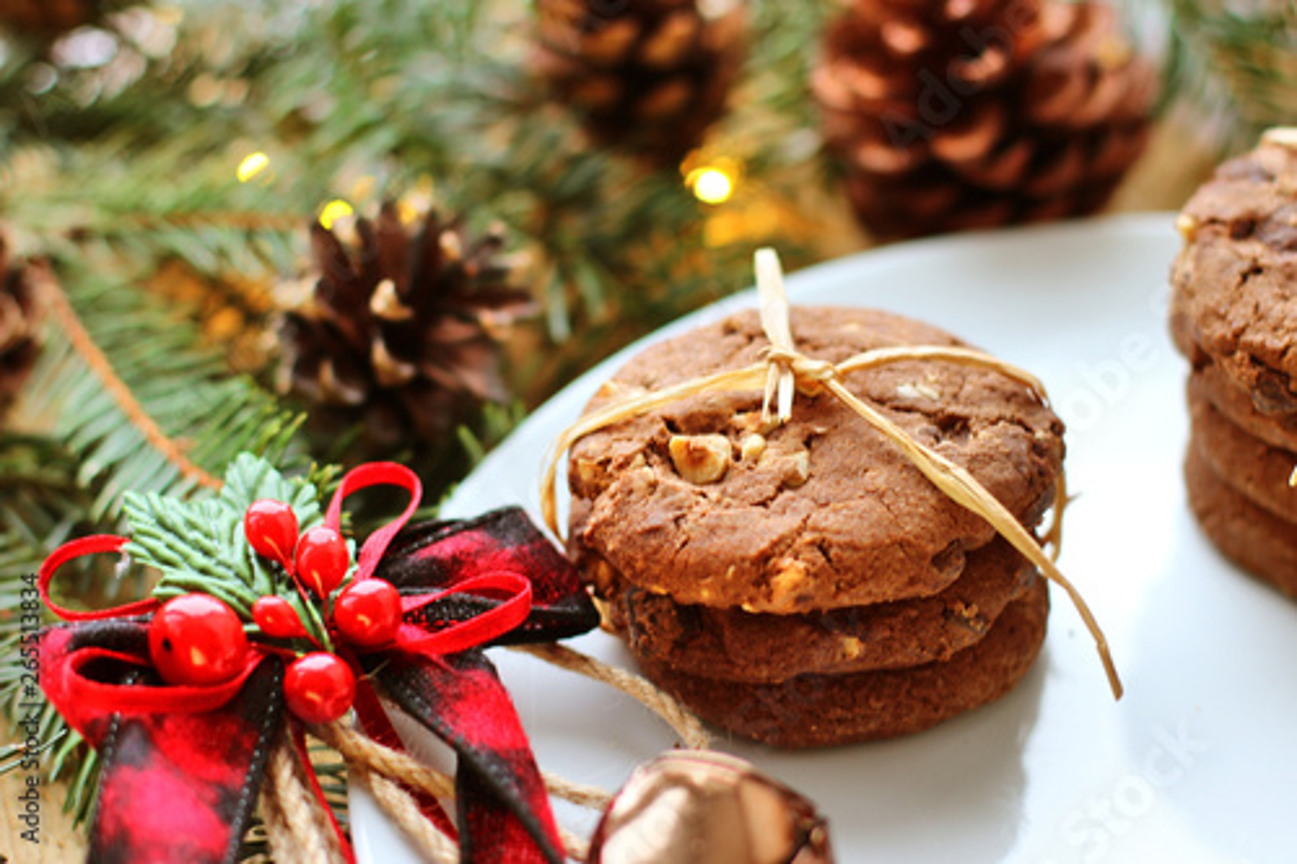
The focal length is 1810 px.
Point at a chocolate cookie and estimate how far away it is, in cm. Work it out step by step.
Position in the image: (802, 470)
Opposite edges: (579, 496), (1062, 444)
Size in the image = sqrt((1062 - 579)**2 + (496 - 444)**2) = 486 px
Real size ~ 6.9 cm
Depth = focal length * real size / size in the image = 1810 * 6.9 / 486 = 25.7 cm
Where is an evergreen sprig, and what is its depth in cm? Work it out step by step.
Position in the image: (221, 540)
Opposite edges: (130, 528), (354, 556)
Size in the image = sqrt((354 - 130)**2 + (556 - 528)**2) = 226 px
Real size ~ 3.1 cm
Depth = focal length * real size / size in the image = 1810 * 3.1 / 226 = 24.8 cm
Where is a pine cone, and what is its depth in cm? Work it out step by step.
Position in the image: (403, 328)
Opposite edges: (312, 400), (501, 245)
Size in the image = sqrt((501 - 312)**2 + (400 - 245)**2) = 244 px
Real size ~ 4.1 cm
Depth = focal length * real size / size in the image = 1810 * 4.1 / 244 = 30.4 cm
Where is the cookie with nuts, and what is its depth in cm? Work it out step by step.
Position in the image: (823, 634)
Opposite edges: (631, 644), (1036, 577)
Size in the image = sqrt((1036 - 631)**2 + (644 - 577)**2) = 411 px
Real size ~ 5.7 cm
Depth = focal length * real size / size in the image = 1810 * 5.7 / 411 = 25.1 cm
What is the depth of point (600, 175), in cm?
36.5
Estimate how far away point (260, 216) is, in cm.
34.9
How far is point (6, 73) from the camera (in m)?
0.384
